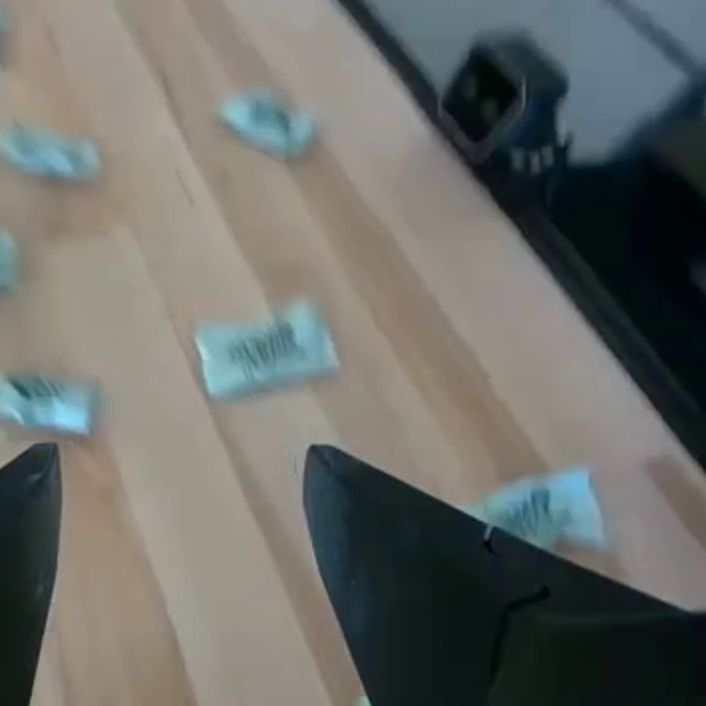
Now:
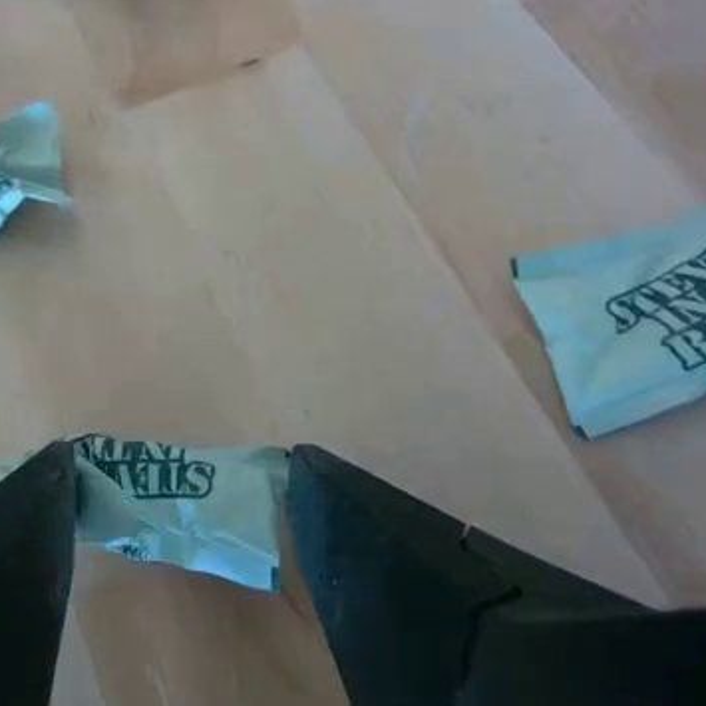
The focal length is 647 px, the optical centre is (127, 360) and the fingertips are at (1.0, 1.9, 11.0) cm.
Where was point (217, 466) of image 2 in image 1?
[69, 384]
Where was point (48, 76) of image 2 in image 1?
[9, 217]
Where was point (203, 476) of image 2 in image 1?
[62, 388]
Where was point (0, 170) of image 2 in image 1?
out of view
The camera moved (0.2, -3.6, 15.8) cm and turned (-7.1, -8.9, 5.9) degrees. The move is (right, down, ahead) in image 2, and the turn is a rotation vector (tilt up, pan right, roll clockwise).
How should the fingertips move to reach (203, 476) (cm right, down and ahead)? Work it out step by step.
In image 1: (62, 388)
Lens distortion: small
Without the rotation = (62, 388) rotated by (7.1, 8.9, -5.9) degrees = (162, 309)
Disparity in y = 309 - 476 = -167 px
Pixels from centre = 309 - 360 = -51 px
Depth = (focal length · move down - pixels from centre · move ahead) / disparity = (647 · (-3.6) - (-51) · 15.8) / (-167) = (-2329.2 - (-805.8)) / (-167) = -1523.4 / (-167) = 9.1 cm
Right of the camera = (x - centre x) · depth / focal length = (203 - 127) · 9.1 / 647 = 1.1 cm
Down from the camera = (y - centre y) · depth / focal length = (476 - 360) · 9.1 / 647 = 1.6 cm
From the fingertips = (right, down, depth) - fingertips = (1.1, 1.6, 9.1) - (1.0, 1.9, 11.0) = (0.1, -0.3, -1.9) cm
If I closed now, would that point be between the fingertips? yes
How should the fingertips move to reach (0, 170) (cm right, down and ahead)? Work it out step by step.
In image 1: out of view, so can't triangulate
Depth ≈ 13.4 cm
Right of the camera = (x - centre x) · depth / focal length = (0 - 127) · 13.4 / 647 = -2.6 cm
Down from the camera = (y - centre y) · depth / focal length = (170 - 360) · 13.4 / 647 = -3.9 cm
From the fingertips = (right, down, depth) - fingertips = (-2.6, -3.9, 13.4) - (1.0, 1.9, 11.0) = (-3.6, -5.8, 2.4) cm
If I closed now, would that point be between the fingertips? no
